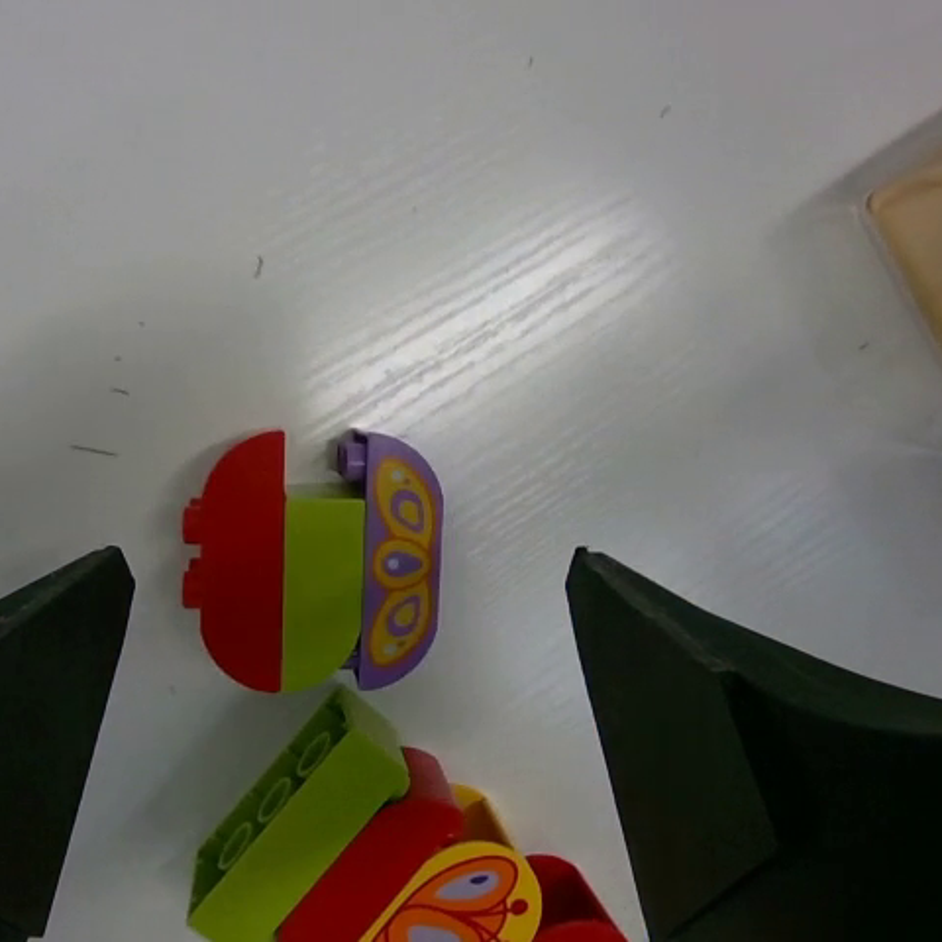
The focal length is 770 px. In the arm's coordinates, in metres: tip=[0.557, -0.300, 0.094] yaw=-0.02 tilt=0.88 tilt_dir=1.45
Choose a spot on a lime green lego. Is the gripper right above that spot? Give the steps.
Lime green lego: pixel (340, 770)
Where the gripper would land: (333, 549)
Error right in the image ≈ 0.002 m
Error up in the image ≈ -0.055 m
Image right, in the arm's axes = (cos(yaw), sin(yaw)) = (cos(-0.02), sin(-0.02)) = (1.000, -0.020)
Image up, in the arm's axes = (-sin(yaw), cos(yaw)) = (0.020, 1.000)
Move = error right × image right + error up × image up = 0.002 × (1.000, -0.020) + (-0.055) × (0.020, 1.000) = (0.001, -0.055) m
New position = tip + move = (0.557, -0.300) + (0.001, -0.055) = (0.558, -0.355) m
Distance to move = √(0.001² + (-0.055)²) = 0.055 m
Lined up (within 0.02 m)? 0.055 ≥ 0.02, so no
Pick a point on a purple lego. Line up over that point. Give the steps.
Purple lego: pixel (397, 479)
Where the gripper would land: (333, 549)
Error right in the image ≈ 0.016 m
Error up in the image ≈ 0.016 m
Image right, in the arm's axes = (cos(yaw), sin(yaw)) = (cos(-0.02), sin(-0.02)) = (1.000, -0.020)
Image up, in the arm's axes = (-sin(yaw), cos(yaw)) = (0.020, 1.000)
Move = error right × image right + error up × image up = 0.016 × (1.000, -0.020) + 0.016 × (0.020, 1.000) = (0.016, 0.016) m
New position = tip + move = (0.557, -0.300) + (0.016, 0.016) = (0.573, -0.284) m
Distance to move = √(0.016² + 0.016²) = 0.023 m
Lined up to begin with (within 0.02 m)? 0.023 ≥ 0.02, so no
